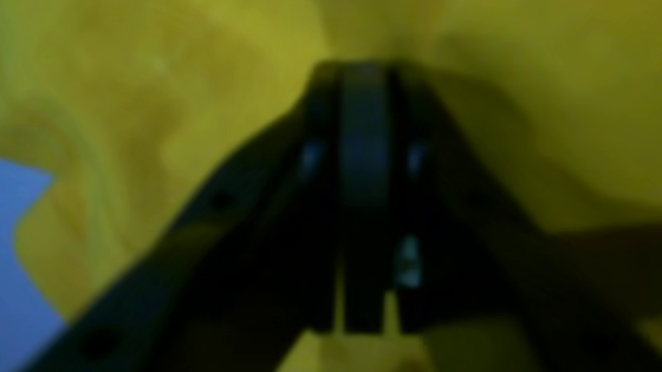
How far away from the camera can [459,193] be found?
86 millimetres

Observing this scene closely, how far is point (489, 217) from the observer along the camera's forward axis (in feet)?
0.269

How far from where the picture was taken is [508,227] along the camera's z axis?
0.081 meters

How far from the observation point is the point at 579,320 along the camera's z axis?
6.7cm

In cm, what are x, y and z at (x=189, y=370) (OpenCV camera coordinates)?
(-1.5, 2.0, 7.3)

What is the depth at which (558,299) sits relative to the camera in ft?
0.228

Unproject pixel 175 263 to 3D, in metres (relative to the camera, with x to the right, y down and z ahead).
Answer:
(-0.018, 0.009, 0.076)

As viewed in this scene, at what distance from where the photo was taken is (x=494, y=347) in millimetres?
76

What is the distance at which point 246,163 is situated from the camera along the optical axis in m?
0.094

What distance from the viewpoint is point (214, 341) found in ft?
0.257

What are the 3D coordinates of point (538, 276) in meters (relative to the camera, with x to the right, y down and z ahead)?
(0.023, 0.010, 0.072)

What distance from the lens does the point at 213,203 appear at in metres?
0.088
